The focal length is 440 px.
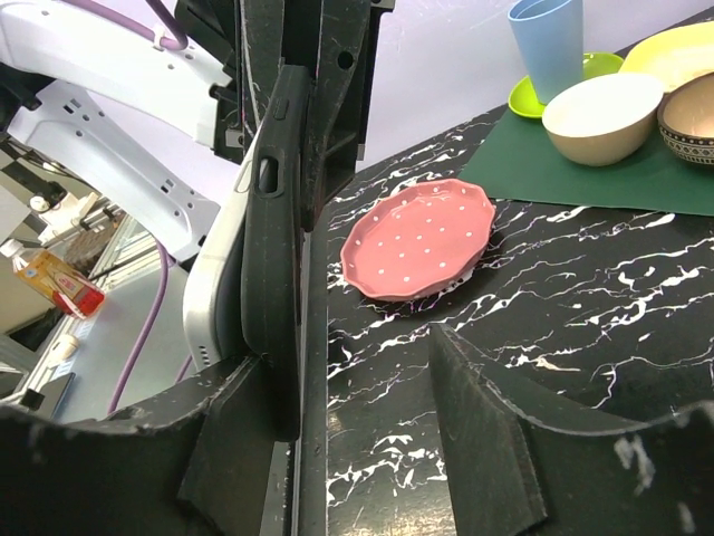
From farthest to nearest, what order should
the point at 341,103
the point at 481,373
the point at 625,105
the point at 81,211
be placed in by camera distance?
the point at 81,211, the point at 625,105, the point at 341,103, the point at 481,373

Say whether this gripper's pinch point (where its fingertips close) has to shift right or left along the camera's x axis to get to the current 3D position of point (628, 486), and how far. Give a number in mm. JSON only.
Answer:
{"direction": "right", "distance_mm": 29}

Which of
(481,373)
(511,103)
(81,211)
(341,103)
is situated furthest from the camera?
(81,211)

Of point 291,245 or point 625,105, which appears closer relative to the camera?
point 291,245

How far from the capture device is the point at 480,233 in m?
0.487

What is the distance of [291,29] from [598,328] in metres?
0.329

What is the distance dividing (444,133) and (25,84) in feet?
1.775

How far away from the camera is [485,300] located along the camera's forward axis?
0.442 metres

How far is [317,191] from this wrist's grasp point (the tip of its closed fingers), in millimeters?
69

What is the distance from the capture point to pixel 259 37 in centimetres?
19.3

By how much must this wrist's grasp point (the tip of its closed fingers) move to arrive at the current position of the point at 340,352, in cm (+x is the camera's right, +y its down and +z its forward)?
(-2.1, 6.9, 33.7)

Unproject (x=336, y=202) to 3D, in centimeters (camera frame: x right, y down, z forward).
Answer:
(-4.1, -11.4, 71.3)

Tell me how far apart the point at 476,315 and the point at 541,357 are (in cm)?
7.9

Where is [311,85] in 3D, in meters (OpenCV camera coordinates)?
(-0.021, -0.081, 0.188)

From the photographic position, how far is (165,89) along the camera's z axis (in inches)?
12.99

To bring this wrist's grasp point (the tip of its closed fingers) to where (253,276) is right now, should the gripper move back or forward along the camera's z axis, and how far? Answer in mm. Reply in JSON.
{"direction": "back", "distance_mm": 48}

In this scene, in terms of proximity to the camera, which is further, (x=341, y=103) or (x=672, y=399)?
(x=672, y=399)

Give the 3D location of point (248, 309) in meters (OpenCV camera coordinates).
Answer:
(-0.026, 0.009, 0.100)

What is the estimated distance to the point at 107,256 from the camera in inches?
40.95

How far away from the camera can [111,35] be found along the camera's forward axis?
32.0 cm

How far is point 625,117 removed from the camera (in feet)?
1.548

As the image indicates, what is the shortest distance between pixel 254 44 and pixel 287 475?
365 mm

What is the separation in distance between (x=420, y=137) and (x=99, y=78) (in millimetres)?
520

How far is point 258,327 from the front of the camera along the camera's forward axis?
0.335 ft

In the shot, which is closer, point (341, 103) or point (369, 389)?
point (341, 103)

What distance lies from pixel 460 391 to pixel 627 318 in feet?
1.078

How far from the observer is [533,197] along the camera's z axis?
0.509 m
